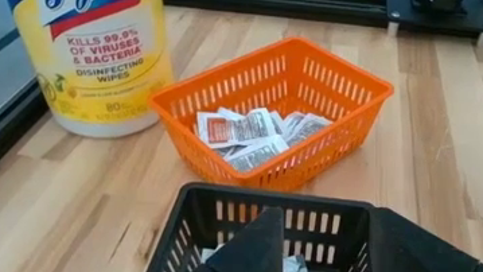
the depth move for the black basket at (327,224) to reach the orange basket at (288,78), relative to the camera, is farther
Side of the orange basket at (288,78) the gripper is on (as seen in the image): right
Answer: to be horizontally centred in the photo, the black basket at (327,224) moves left.
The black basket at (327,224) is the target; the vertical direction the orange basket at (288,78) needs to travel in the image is down.
